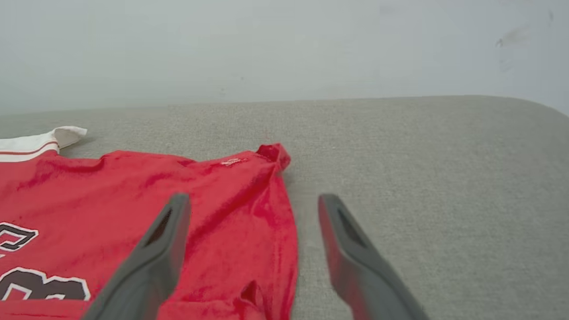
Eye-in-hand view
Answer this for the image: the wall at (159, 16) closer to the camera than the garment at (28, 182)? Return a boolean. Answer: False
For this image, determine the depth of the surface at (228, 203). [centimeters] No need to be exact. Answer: 25 cm from the camera.
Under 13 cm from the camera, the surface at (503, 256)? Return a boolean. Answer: False
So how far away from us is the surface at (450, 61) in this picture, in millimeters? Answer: Somewhere near 581 mm.
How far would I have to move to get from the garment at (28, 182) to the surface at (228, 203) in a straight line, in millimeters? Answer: Close to 208 mm.
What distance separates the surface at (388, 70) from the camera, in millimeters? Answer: Around 589 mm.
